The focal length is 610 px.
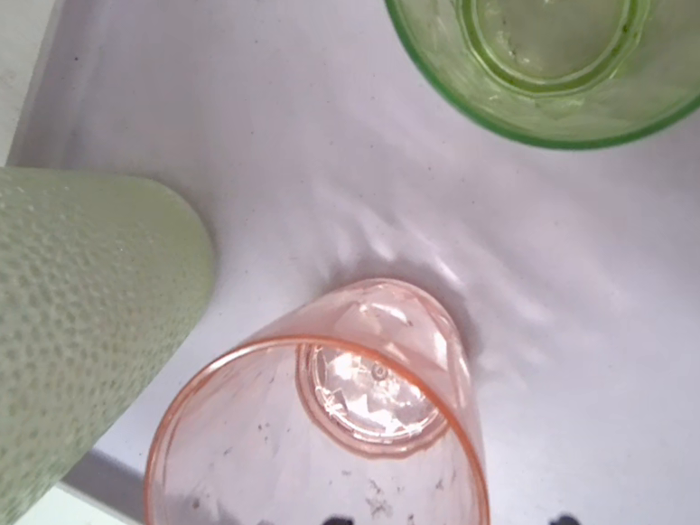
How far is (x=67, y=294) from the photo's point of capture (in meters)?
0.139

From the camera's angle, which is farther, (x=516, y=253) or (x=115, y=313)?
(x=516, y=253)

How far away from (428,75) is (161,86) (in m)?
0.122

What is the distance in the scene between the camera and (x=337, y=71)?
188mm

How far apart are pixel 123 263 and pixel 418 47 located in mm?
93

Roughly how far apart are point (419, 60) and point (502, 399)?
12.5 centimetres

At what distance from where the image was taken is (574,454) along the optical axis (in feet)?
0.649

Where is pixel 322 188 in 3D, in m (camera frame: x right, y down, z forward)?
(-0.007, -0.023, 0.198)

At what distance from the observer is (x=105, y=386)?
15.2 cm

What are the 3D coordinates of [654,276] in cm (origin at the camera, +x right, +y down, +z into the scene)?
(9.5, 0.4, 17.8)

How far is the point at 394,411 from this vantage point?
209mm

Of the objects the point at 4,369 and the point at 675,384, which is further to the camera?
the point at 675,384

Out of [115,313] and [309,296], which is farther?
[309,296]

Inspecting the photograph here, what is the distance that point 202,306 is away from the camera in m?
0.209

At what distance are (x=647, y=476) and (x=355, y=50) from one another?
159mm

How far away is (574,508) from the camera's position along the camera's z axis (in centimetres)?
20.2

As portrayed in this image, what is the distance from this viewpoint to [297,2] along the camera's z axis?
0.613ft
